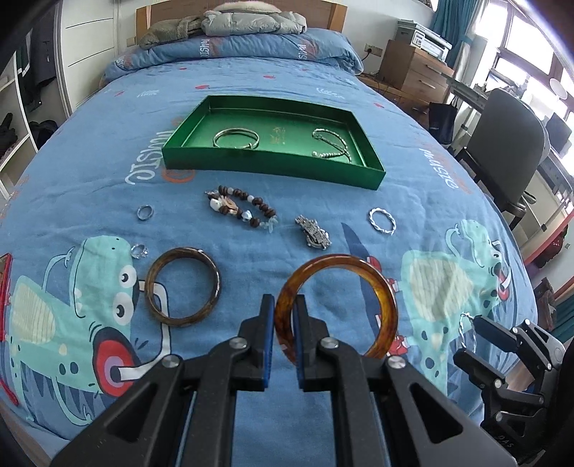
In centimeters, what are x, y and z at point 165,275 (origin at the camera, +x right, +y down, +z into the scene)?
(-11.4, 3.2, 18.9)

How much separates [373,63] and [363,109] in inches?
60.57

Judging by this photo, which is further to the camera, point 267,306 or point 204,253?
point 204,253

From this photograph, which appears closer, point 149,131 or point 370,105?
point 149,131

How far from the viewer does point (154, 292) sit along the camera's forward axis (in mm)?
178

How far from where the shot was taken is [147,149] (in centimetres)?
28.3

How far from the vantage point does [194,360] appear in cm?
7.2

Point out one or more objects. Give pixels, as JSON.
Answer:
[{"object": "amber bangle", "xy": [380, 287]}, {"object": "silver bangle", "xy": [235, 138]}, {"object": "dark bangle", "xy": [182, 285]}, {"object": "silver chain", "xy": [332, 144]}, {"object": "bead bracelet", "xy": [240, 210]}, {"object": "metal watch band", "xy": [311, 231]}]

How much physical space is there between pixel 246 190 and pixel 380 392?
0.24 metres

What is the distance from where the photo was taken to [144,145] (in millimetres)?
291

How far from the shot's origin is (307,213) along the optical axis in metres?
0.24

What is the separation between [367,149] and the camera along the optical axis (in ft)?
1.03

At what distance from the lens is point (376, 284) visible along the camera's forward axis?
0.423ft

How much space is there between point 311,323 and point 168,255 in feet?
0.52

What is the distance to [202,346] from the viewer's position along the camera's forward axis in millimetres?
161

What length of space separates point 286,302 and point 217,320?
89 millimetres

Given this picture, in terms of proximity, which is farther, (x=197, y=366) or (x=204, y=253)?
(x=204, y=253)

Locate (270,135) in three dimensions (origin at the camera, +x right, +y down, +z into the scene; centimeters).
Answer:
(-2.3, -17.4, 33.2)
